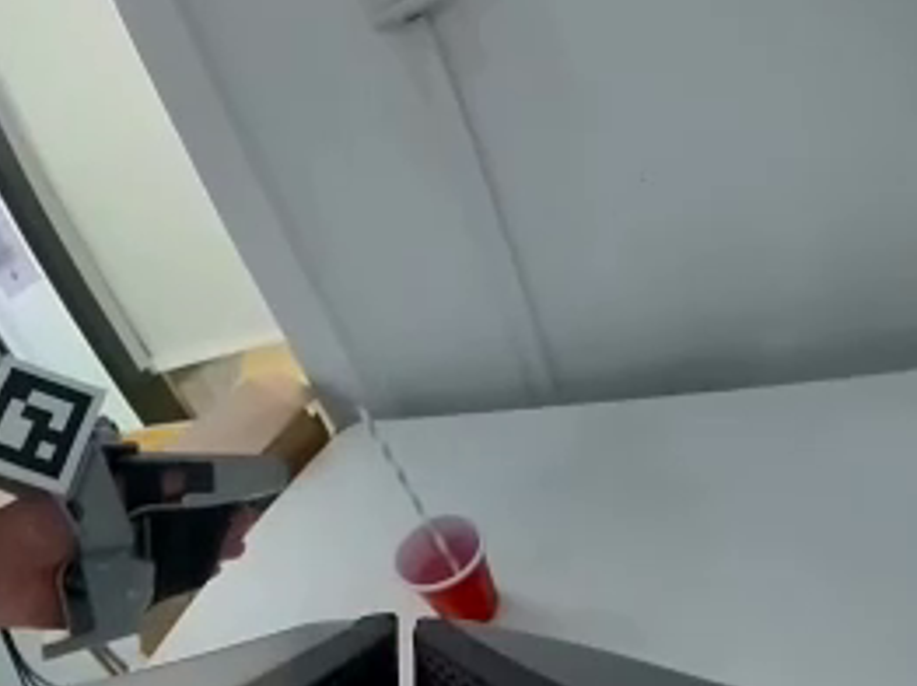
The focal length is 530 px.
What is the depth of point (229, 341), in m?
1.31
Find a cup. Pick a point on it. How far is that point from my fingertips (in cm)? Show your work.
Where the fingertips would meet: pixel (377, 611), depth ≈ 10.7 cm
Cup: pixel (446, 561), depth ≈ 40.1 cm
Forward = object depth - fingertip depth = 40.1 - 10.7 = 29.4 cm
Right of the fingertips ≈ 3.5 cm
Down from the fingertips ≈ 10.4 cm
Distance = √(forward² + right² + down²) = √(29.4² + 3.5² + 10.4²) = 31.4 cm
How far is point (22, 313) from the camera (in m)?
1.54
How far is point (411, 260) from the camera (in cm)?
67.2
